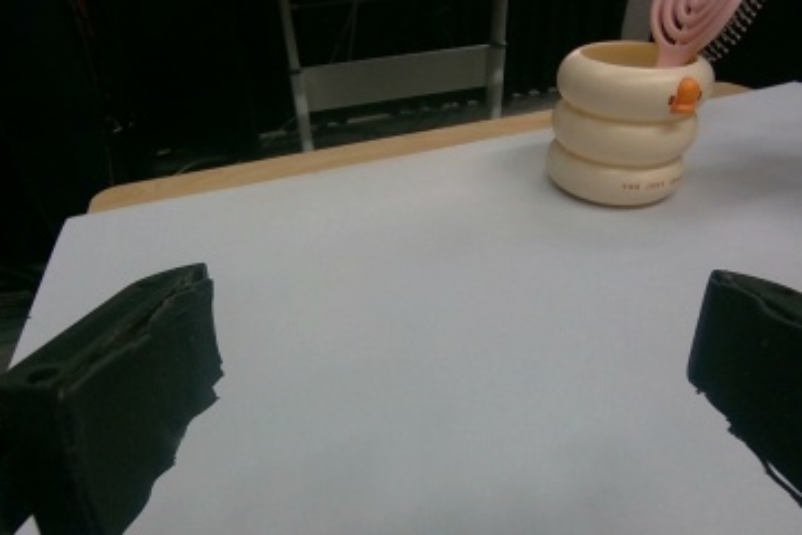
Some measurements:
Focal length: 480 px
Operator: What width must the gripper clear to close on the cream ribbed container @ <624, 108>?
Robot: 9.3 cm
